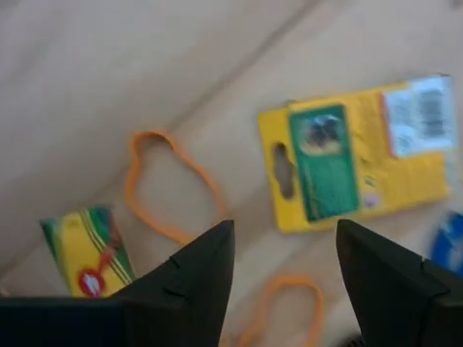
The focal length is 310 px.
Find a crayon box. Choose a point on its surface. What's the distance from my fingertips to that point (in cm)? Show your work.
Where the fingertips would meet: pixel (289, 230), depth: about 11.0 cm
Crayon box: pixel (365, 152), depth: about 17.4 cm
Ahead = object depth - fingertip depth = 17.4 - 11.0 = 6.4 cm
Right of the fingertips: about 4.8 cm
Down from the fingertips: about -3.2 cm
Straight-line distance = sqrt(ahead^2 + right^2 + down^2) = sqrt(6.4^2 + 4.8^2 + (-3.2)^2) = 8.6 cm
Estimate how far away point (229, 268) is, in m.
0.09
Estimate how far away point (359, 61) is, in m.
0.18
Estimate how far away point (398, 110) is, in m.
0.18
